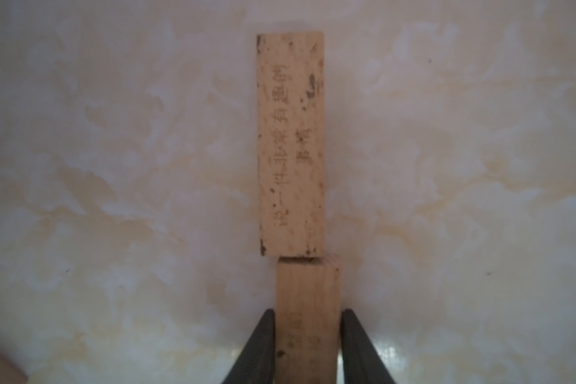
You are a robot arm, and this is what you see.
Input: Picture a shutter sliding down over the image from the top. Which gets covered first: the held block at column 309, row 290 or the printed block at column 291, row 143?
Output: The printed block.
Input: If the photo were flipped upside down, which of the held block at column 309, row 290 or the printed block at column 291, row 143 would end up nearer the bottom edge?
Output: The printed block.
